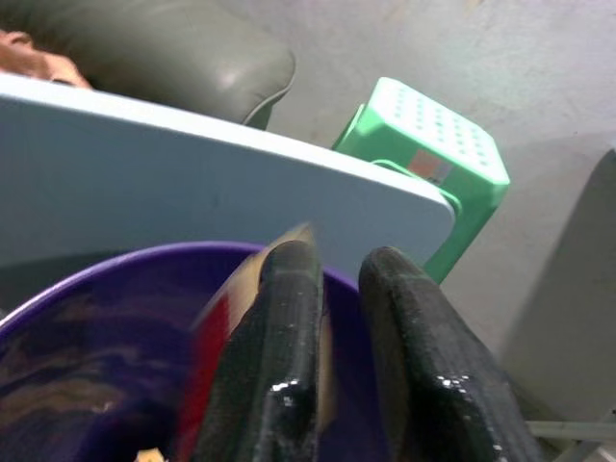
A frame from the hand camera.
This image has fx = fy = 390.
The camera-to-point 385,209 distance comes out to 13.3 inches.
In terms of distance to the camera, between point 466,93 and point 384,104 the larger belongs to point 466,93.
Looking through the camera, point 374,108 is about 23.5 inches away.
